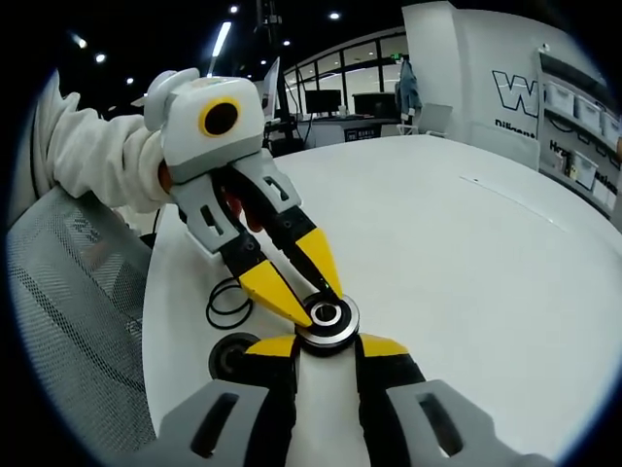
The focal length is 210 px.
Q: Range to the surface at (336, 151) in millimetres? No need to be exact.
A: 571
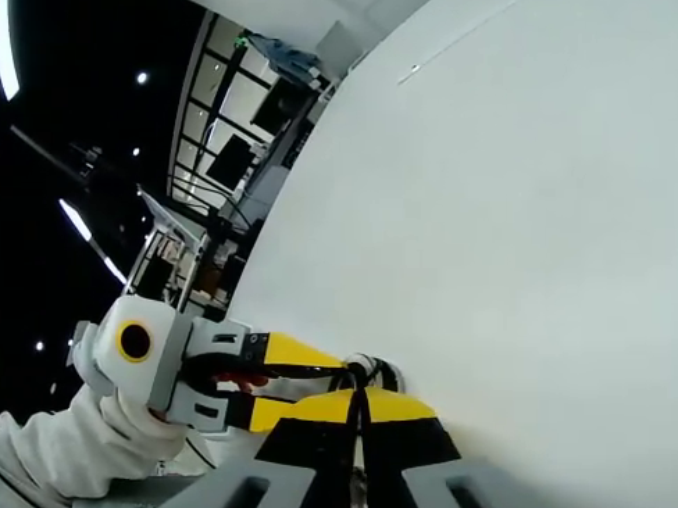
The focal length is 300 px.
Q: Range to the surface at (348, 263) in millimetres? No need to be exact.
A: 247
